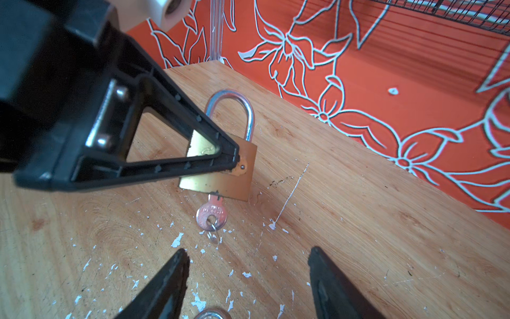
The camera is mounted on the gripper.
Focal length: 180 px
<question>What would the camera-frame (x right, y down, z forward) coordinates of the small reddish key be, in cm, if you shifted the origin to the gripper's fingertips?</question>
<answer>(-2.3, -1.4, 2.1)</answer>
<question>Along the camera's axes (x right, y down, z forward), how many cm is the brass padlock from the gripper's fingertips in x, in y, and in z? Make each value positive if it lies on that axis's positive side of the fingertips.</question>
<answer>(-1.3, -3.2, 2.2)</answer>
